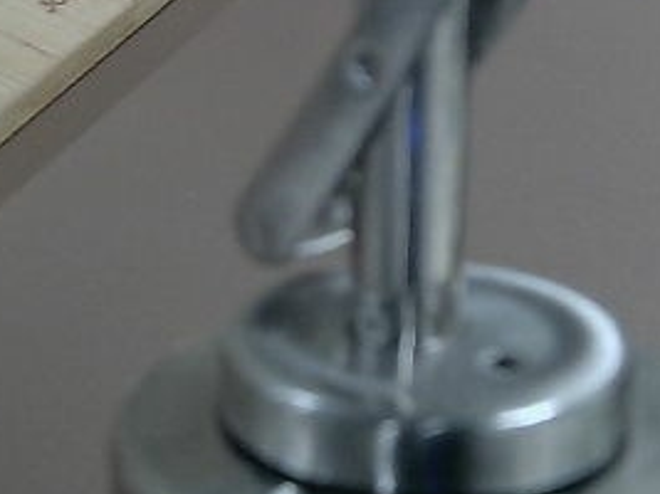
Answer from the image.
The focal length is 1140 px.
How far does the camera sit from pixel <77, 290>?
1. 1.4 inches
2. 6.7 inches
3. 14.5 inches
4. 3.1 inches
3
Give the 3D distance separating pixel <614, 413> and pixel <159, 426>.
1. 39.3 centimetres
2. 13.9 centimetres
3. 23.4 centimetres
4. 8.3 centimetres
4
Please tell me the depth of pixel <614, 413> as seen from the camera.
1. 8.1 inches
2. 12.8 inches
1
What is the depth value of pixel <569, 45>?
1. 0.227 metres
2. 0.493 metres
2
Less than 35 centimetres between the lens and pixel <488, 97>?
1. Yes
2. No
2
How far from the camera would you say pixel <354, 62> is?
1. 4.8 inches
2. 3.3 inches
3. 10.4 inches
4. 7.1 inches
4
